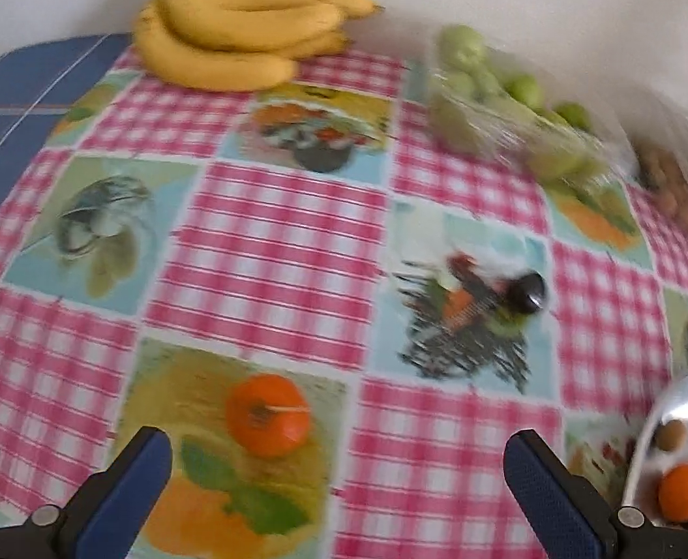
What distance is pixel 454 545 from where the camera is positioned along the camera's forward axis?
165mm

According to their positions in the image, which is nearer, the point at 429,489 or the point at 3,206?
the point at 429,489

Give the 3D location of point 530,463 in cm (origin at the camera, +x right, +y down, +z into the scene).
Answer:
(4.8, 4.5, 8.6)

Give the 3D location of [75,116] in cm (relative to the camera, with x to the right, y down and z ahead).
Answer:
(-24.1, -15.4, 28.3)

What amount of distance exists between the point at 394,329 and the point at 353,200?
0.092 m

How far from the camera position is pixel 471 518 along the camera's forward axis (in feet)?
0.568

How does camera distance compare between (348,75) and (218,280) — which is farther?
(348,75)

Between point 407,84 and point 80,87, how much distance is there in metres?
0.326

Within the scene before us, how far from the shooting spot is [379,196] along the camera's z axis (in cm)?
26.5

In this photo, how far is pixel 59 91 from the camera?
304 mm

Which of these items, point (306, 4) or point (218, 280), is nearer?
point (218, 280)

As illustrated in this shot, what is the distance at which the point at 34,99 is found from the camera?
0.298 meters

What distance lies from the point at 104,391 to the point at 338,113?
0.265 metres

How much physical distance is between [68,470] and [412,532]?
0.181m

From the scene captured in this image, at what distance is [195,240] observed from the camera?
23.2 centimetres

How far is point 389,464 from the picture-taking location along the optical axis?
0.603ft

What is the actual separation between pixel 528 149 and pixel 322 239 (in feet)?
0.569

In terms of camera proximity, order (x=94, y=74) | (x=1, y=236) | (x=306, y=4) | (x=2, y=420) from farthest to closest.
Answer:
(x=94, y=74) → (x=306, y=4) → (x=1, y=236) → (x=2, y=420)

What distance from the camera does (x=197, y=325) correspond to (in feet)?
0.676

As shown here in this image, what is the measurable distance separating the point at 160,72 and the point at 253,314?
24.8cm

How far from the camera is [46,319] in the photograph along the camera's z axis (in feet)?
0.632

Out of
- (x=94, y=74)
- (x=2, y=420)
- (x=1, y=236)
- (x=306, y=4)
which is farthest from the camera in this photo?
(x=94, y=74)

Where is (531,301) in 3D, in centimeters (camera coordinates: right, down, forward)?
(11.3, 1.1, 22.3)
